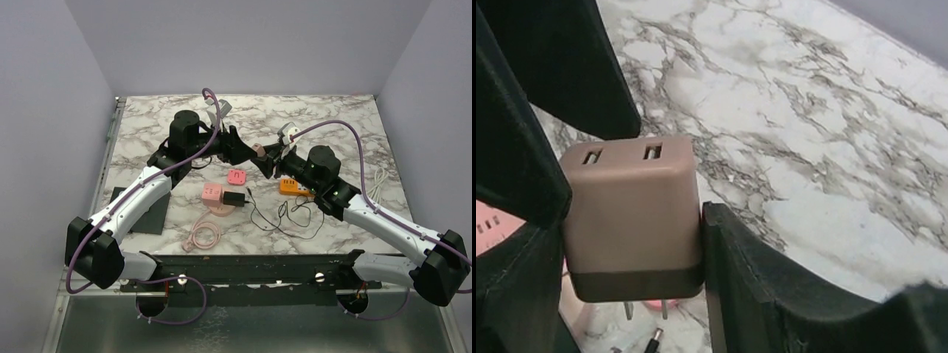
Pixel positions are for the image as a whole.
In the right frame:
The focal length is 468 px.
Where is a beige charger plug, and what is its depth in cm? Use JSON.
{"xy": [631, 199], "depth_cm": 12.6}
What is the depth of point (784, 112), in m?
0.521
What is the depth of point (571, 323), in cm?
37.8
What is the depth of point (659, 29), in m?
0.603
